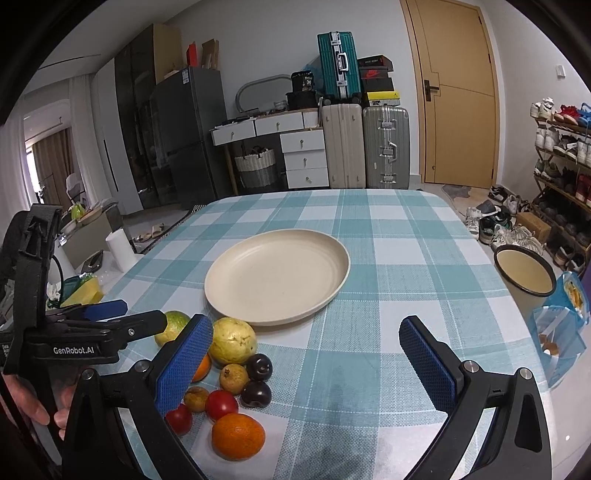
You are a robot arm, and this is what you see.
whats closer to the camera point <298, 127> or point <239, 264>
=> Point <239, 264>.
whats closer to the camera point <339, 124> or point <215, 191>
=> Point <339, 124>.
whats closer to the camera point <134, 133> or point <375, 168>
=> Point <375, 168>.
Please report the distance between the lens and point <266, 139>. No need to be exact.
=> 2.0 m.
